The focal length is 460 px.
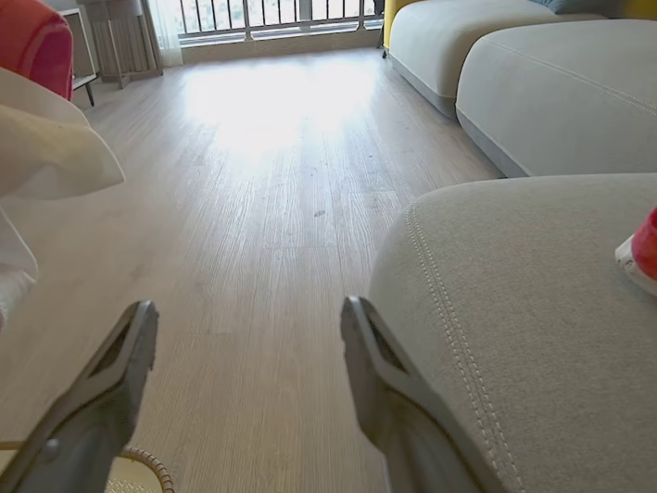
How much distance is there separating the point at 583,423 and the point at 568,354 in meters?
0.048

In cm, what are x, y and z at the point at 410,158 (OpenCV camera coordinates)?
(24.4, -27.2, 147.3)

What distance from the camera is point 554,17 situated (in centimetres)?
155.4

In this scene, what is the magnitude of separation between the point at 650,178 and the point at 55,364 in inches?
34.04

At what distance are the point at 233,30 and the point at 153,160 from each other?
6.870ft

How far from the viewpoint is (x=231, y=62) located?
3.003 metres

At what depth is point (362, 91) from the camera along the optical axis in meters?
2.180

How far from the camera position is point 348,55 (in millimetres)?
2908

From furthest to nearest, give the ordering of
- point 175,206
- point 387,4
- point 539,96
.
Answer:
point 387,4 > point 175,206 > point 539,96

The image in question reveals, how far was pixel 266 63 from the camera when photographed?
2.914m

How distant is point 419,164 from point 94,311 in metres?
1.002

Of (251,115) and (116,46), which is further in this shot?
(116,46)

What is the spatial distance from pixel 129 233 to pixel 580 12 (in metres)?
1.556

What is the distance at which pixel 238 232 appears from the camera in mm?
1113

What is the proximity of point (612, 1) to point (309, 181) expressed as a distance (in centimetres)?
108.4

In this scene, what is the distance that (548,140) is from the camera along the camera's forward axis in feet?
3.350

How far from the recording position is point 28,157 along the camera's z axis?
0.118 m

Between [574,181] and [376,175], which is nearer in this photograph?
[574,181]

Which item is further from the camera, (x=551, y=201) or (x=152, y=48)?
(x=152, y=48)

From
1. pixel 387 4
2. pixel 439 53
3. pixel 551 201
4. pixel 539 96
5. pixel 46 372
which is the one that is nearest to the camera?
pixel 551 201

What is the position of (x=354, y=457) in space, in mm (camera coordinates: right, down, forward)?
(32, 279, 626)

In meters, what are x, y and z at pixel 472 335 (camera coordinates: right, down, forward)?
(0.097, 0.062, 0.340)

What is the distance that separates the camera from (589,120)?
88.5cm
